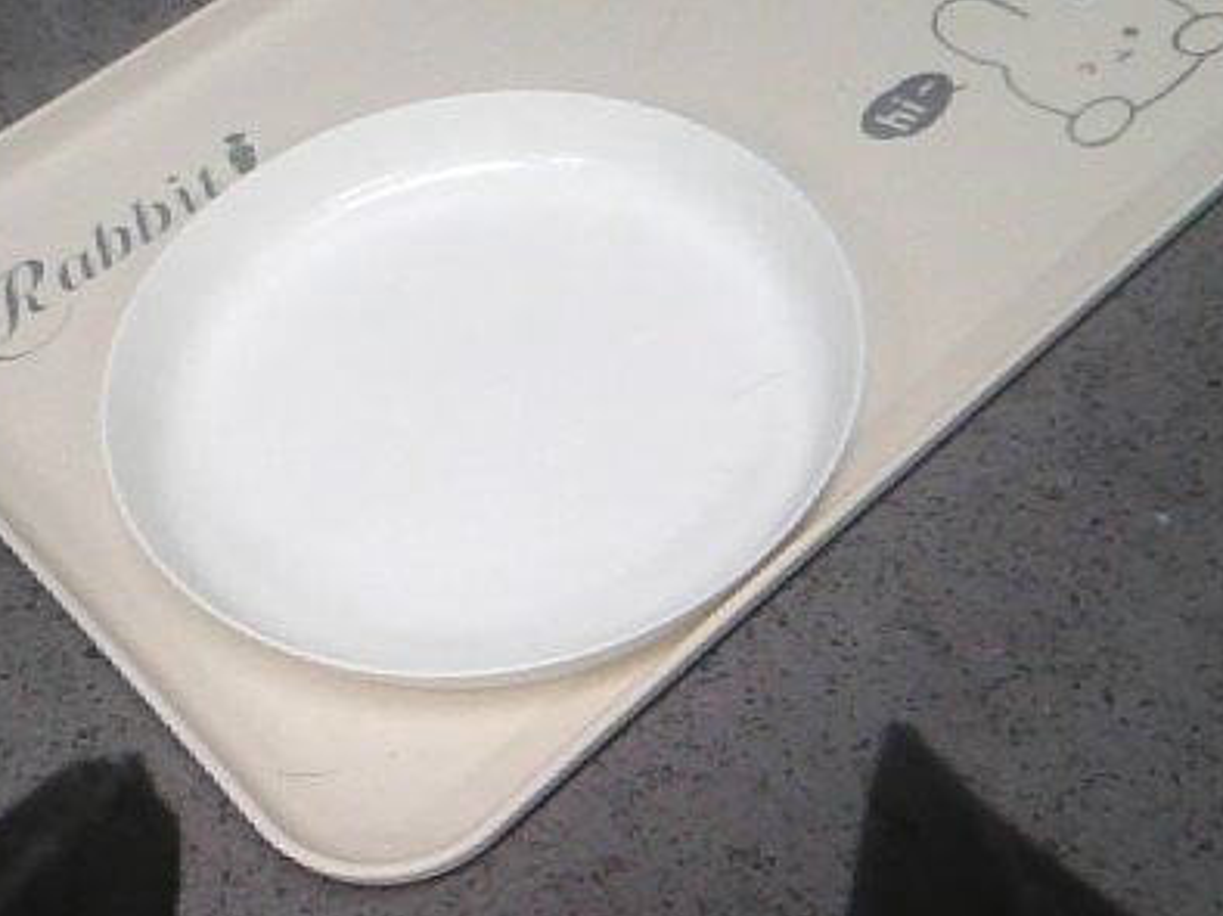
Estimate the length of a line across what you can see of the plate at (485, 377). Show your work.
Real span ~ 18.1 cm
Edge pixels: (107, 388), (861, 388)
Apparent span = 861 - 107 = 754 px
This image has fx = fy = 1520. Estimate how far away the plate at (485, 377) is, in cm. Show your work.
Distance from the camera = focal length * real span / apparent span = 1520 * 18.1 / 754 = 36.5 cm
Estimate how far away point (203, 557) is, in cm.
35.4
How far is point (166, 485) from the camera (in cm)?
36.5
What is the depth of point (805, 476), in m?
0.34
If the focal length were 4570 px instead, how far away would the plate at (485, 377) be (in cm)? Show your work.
Distance from the camera = focal length * real span / apparent span = 4570 * 18.1 / 754 = 109.7 cm
